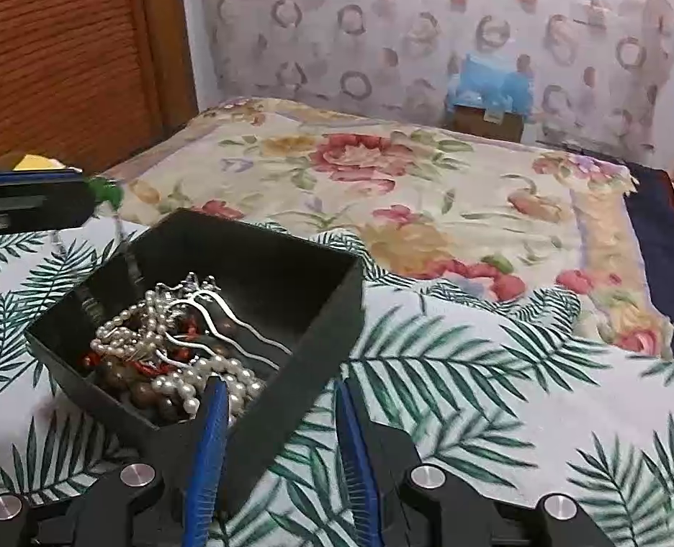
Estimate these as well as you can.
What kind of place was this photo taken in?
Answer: It looks like a bedroom, with the camera looking across a bed.
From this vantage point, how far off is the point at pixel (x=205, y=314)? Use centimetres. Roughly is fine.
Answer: 23 cm
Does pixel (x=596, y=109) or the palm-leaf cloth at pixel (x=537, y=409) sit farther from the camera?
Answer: pixel (x=596, y=109)
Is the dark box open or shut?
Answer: The dark box is open, so you can see inside it.
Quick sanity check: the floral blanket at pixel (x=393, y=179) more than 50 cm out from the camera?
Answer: yes
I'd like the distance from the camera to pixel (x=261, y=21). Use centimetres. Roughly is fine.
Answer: 189 cm
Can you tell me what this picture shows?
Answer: A gripper's blue-edged jaws are next to a dark box of beads and jewellery on a leaf-patterned cloth, with a floral cover and a patterned wall or curtain behind.
